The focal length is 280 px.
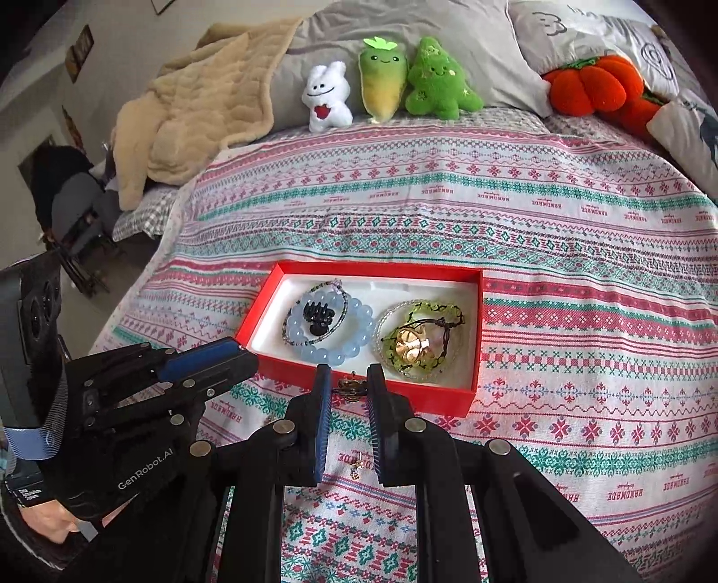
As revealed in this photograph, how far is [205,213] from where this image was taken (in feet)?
1.755

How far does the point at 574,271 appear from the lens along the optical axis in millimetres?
205

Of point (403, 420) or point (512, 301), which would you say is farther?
point (512, 301)

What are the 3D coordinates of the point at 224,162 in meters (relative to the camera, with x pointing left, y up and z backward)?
(0.311, 0.342, -0.560)

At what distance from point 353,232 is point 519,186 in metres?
0.227

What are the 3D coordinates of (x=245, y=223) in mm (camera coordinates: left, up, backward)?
(163, 122, -390)

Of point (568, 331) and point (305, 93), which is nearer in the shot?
point (568, 331)

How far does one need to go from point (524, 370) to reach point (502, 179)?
0.253m

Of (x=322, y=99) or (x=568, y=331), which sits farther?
(x=322, y=99)

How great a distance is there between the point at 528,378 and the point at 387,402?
0.154 meters

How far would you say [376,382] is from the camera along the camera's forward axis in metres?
0.104

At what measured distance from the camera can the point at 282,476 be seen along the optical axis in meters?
0.065

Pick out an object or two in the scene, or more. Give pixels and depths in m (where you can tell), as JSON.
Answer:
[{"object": "beige blanket", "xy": [179, 117], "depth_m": 0.710}, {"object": "small gold earring", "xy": [350, 386]}, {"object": "red jewelry box", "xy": [264, 309], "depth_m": 0.241}, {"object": "blue bead bracelet", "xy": [334, 354]}]

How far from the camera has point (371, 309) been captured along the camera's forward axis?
0.210 meters

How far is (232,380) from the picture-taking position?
14.6cm

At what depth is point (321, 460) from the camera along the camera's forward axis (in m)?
0.074

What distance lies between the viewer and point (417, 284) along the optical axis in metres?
0.210

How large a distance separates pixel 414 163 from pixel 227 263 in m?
0.304
